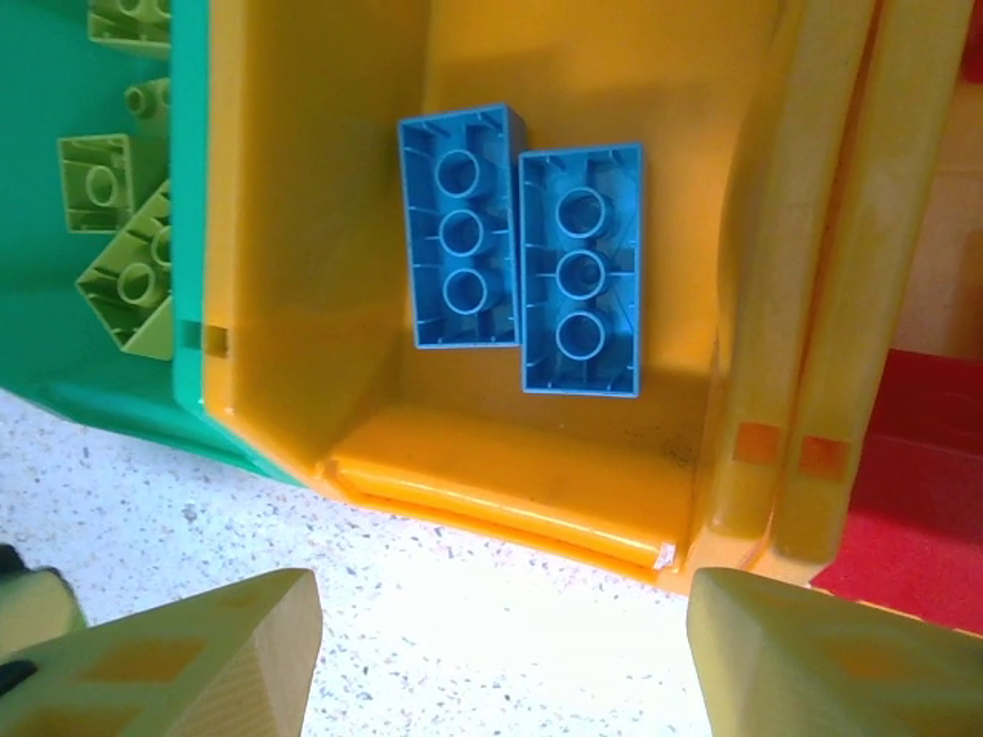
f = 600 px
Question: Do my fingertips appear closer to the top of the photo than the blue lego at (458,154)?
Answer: No.

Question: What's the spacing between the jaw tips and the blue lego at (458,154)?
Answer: Around 118 millimetres, I'd say.

